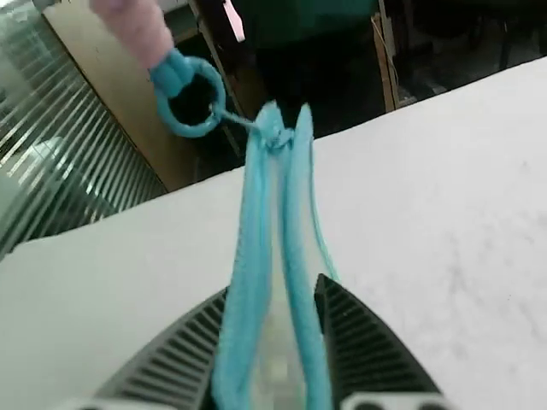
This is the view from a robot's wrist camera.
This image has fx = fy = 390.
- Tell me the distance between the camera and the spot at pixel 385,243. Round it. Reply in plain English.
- Approximately 15 inches.
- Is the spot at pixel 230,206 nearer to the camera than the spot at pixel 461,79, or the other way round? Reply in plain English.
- The spot at pixel 230,206 is in front.
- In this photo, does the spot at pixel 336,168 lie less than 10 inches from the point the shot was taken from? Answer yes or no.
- No.
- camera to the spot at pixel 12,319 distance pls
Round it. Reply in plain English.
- Roughly 20 inches.
